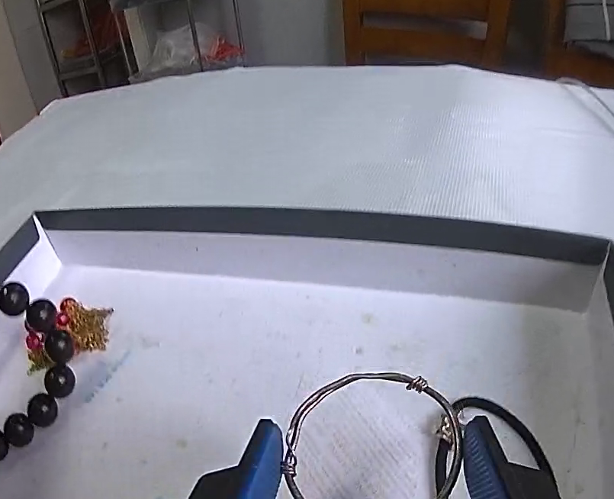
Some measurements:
Operator: Is the spot at pixel (519, 37) nearer than 30 inches to the camera or not?
a) No
b) Yes
Robot: a
Operator: Is the spot at pixel (326, 127) less than 7 inches away from where the picture was taken?
a) Yes
b) No
Robot: b
Operator: Tell me how far into the scene the spot at pixel (498, 321) sits, measured from the camera.
a) 7.1 inches
b) 14.5 inches
Robot: a
Operator: Please tell me whether the spot at pixel (580, 392) or the spot at pixel (491, 329) is farther from the camera.
a) the spot at pixel (580, 392)
b) the spot at pixel (491, 329)
Robot: b
Operator: Report the depth value at the spot at pixel (293, 16).
a) 45.0 inches
b) 16.6 inches
c) 74.2 inches
d) 27.3 inches
Robot: a
Operator: What's the range from the camera to the spot at pixel (445, 345)?
a) 11.8 inches
b) 6.9 inches
Robot: b
Operator: Estimate the true distance between the spot at pixel (519, 37) and the spot at pixel (491, 329).
a) 38.7 inches
b) 75.0 inches
Robot: a
